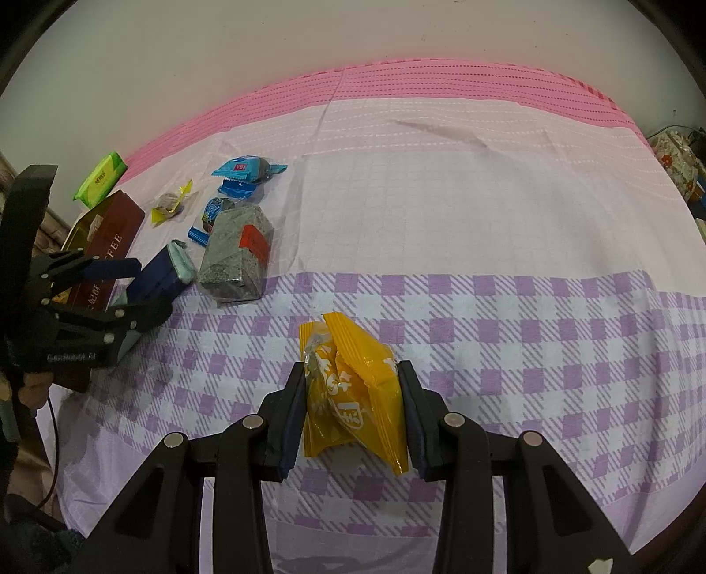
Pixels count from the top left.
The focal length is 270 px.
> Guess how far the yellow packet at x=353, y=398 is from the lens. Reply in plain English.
Looks like 93 mm.
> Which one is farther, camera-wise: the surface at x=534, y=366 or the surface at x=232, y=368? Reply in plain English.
It would be the surface at x=232, y=368.
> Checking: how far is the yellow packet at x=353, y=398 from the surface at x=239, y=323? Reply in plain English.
Just about 101 mm.
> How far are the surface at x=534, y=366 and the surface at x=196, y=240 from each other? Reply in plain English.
Somewhere around 248 mm.
